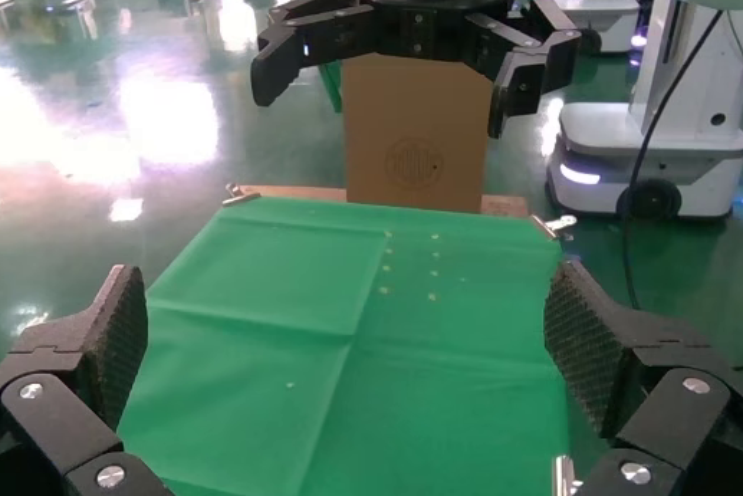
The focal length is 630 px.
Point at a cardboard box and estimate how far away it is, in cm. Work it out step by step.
Location: (416, 99)
Edges: (344, 127), (488, 139)
Size in pixels = √((488 − 344)² + (139 − 127)²) = 144 px
Real size ≈ 37.2 cm
Depth = focal length × real size / size in pixels = 630 × 37.2 / 144 = 162.8 cm
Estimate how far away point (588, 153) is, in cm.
212.0
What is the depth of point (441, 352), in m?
0.791
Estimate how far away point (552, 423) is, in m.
0.694
